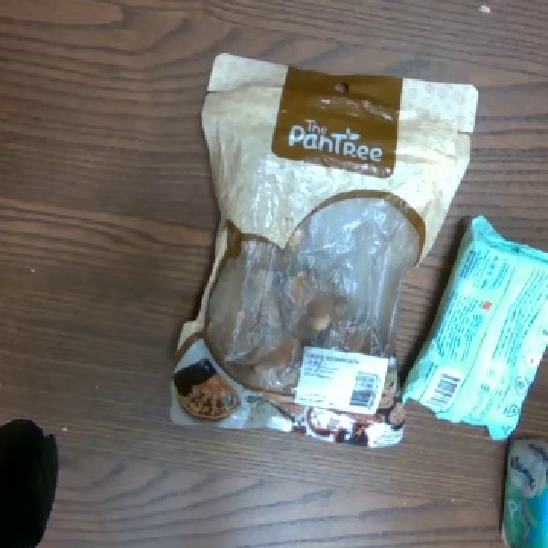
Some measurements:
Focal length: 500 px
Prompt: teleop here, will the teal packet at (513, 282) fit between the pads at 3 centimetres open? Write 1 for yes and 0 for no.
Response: 0

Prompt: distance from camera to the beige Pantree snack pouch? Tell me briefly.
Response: About 28.0 centimetres from the camera.

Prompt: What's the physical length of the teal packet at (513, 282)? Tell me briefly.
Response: 11.8 centimetres.

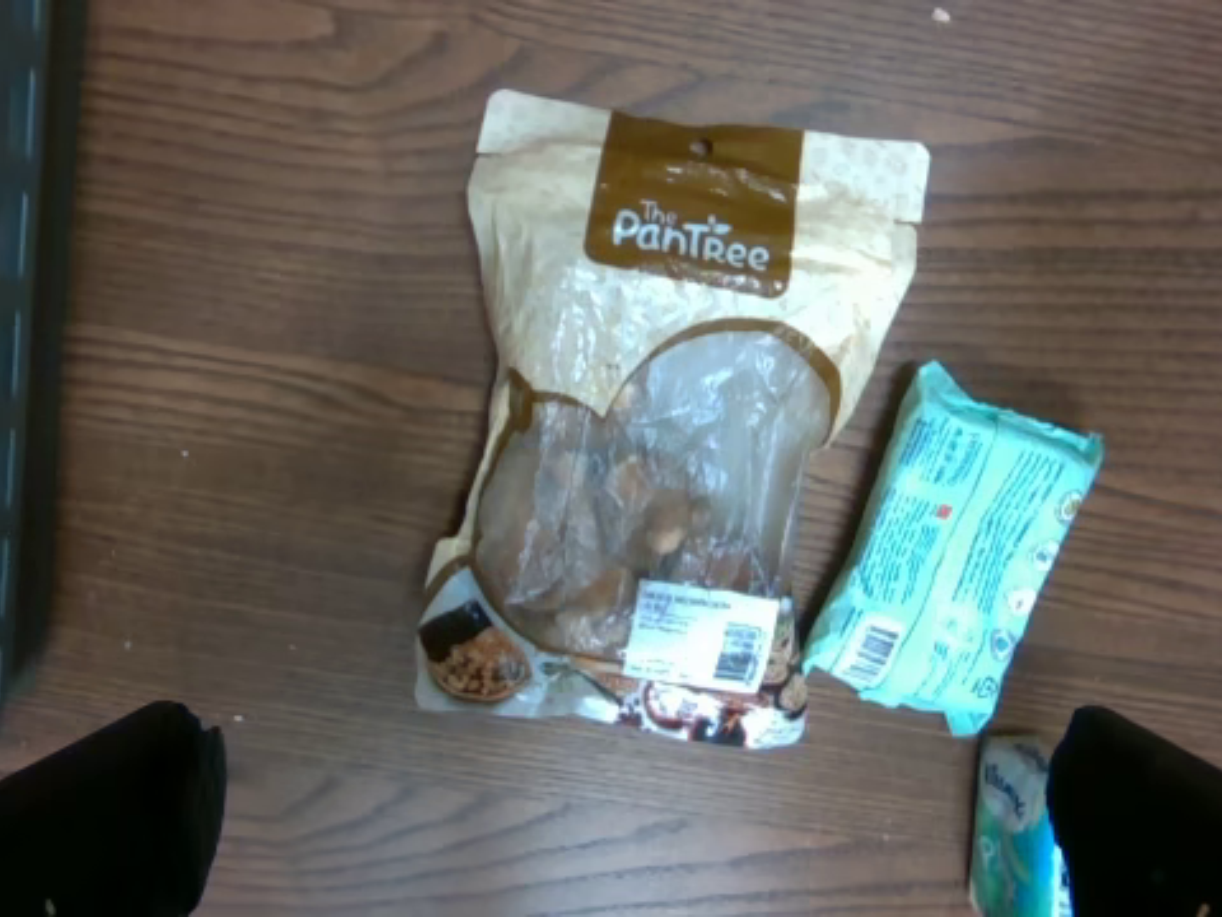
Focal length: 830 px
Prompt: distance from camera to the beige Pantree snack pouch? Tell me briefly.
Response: About 28.0 centimetres from the camera.

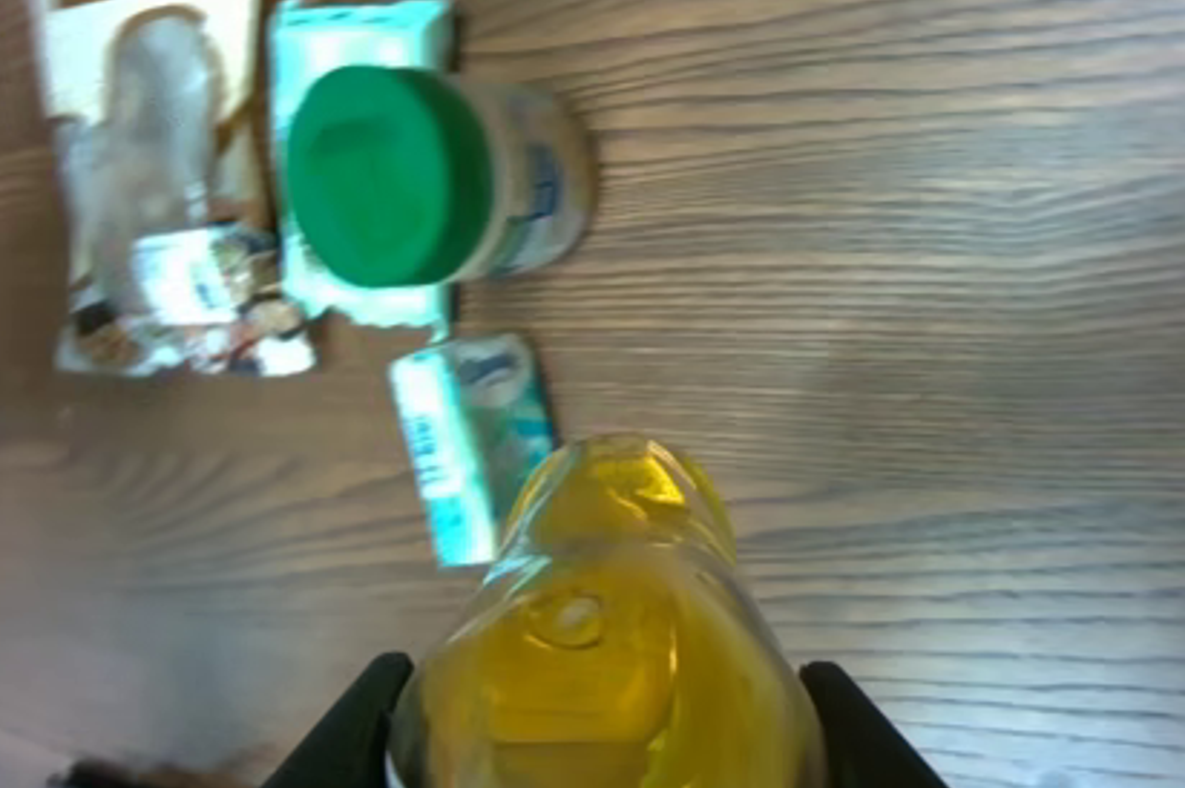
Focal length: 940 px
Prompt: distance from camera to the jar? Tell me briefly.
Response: About 25.8 centimetres from the camera.

